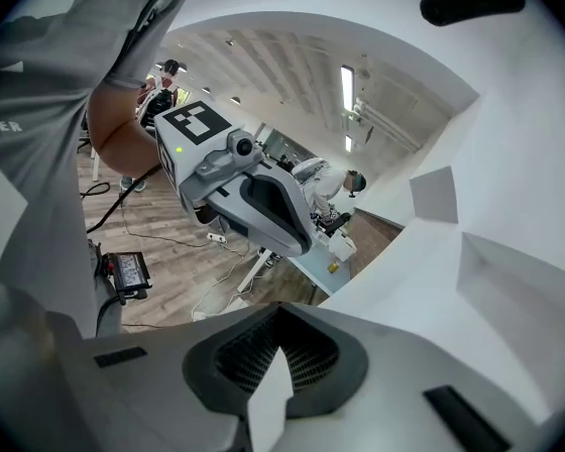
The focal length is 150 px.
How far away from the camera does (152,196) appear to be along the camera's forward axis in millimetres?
1584

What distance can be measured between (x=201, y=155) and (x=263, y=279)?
173.5 centimetres

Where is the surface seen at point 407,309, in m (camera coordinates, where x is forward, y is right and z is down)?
(0.364, 0.392, 0.255)

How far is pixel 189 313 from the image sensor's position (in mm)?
923

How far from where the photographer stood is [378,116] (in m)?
1.818

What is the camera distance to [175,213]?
1.640m

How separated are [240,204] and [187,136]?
77 mm

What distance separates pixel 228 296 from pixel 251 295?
253 millimetres

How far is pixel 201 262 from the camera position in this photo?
4.474ft

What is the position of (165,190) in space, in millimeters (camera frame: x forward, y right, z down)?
(1850, -1669, -532)

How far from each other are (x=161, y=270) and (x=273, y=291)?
1155 mm

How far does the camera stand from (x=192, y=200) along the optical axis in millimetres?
121

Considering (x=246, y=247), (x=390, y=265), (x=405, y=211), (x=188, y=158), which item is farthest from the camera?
(x=246, y=247)

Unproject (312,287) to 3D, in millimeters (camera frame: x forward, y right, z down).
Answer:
(2144, 445, 903)

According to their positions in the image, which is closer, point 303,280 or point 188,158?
point 188,158

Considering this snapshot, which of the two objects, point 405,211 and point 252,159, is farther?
point 405,211

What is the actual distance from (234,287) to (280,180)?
4.800 feet

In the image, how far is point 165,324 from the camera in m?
0.754

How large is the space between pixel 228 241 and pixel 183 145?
187.9 centimetres

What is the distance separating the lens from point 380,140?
9.409ft

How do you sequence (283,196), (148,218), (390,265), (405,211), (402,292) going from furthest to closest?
(148,218) > (405,211) > (390,265) > (402,292) > (283,196)

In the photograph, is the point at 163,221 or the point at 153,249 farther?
the point at 163,221

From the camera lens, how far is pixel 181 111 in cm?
10.9
